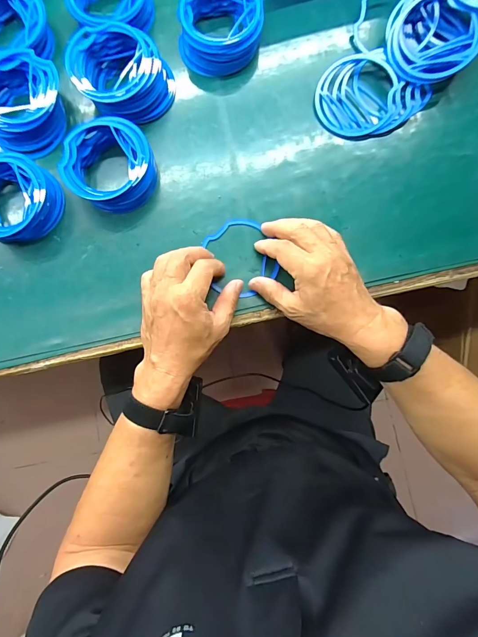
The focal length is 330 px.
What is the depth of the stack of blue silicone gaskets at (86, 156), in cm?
38.1
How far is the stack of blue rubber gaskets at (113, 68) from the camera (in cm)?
39.0
